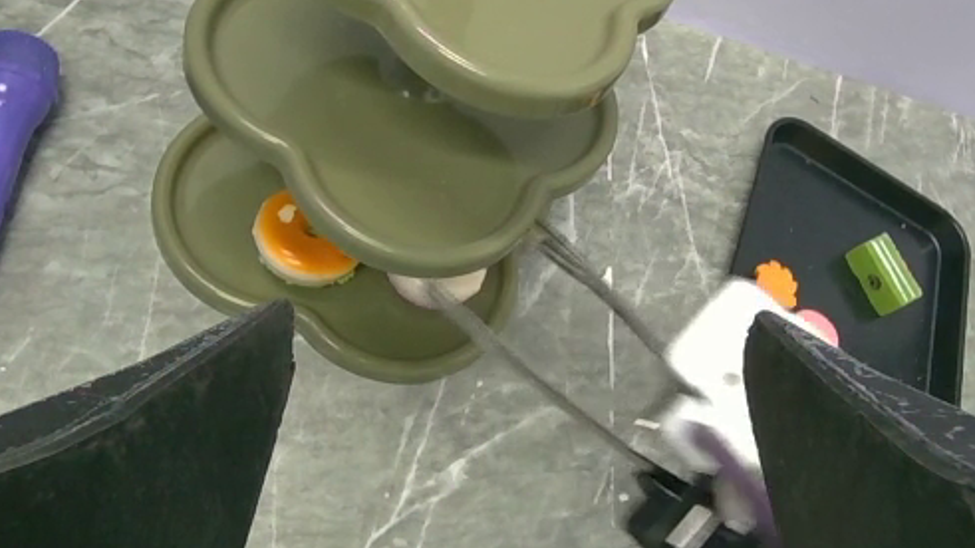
whats the distance gripper tips -> the olive-green three-tier stand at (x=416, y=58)
(1) 33.7 cm
(2) 17.7 cm
(3) 64.3 cm
(4) 122.5 cm
=> 2
Along the gripper's forward direction, how far do the fingertips have left to the orange pastry at (x=296, y=255)?
(1) 85.9 cm
(2) 42.8 cm
(3) 172.2 cm
(4) 21.3 cm
=> 4
To grab the orange pastry at (x=296, y=255), do I steer left or right?
(1) right
(2) left
=> 2
